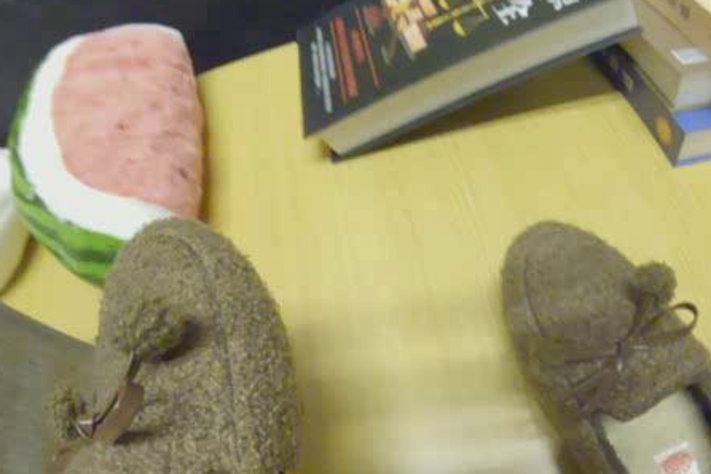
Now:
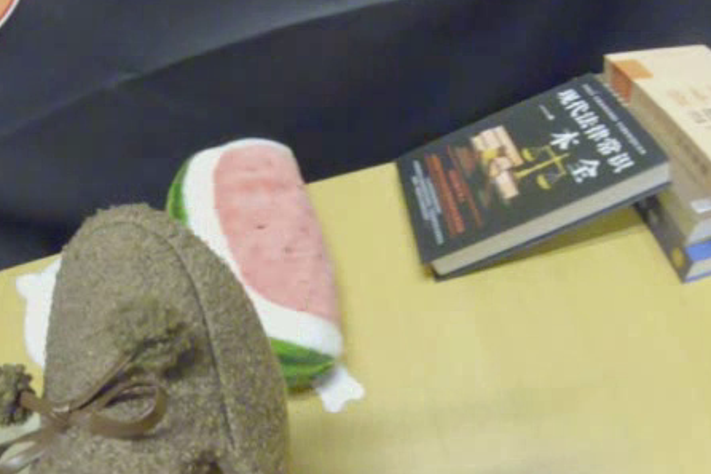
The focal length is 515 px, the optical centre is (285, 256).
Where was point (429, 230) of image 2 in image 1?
[319, 98]
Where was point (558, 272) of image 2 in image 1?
[496, 148]
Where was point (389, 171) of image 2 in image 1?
[294, 44]
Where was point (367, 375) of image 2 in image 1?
hidden
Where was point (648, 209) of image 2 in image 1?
[619, 70]
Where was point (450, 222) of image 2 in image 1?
[343, 87]
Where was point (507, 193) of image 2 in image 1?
[415, 46]
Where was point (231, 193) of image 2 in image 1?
[76, 74]
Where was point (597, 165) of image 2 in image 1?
[530, 4]
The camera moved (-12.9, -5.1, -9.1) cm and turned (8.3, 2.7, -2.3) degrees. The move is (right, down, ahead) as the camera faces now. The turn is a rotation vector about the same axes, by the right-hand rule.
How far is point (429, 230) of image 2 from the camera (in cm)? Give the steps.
In image 1: (319, 98)
Lens distortion: too large to triangulate
Depth by eye ≈ 49.6 cm
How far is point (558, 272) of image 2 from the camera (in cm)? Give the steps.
In image 1: (496, 148)
Lens distortion: too large to triangulate
Depth by eye ≈ 46.0 cm
